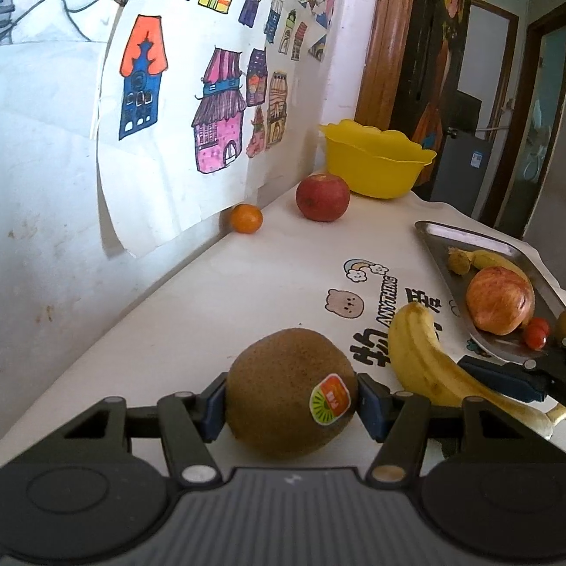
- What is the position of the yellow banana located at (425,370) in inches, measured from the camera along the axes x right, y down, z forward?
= (2.8, 1.5, 6.4)
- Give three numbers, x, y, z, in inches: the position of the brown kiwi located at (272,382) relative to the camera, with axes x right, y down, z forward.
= (-0.3, 1.2, 4.7)
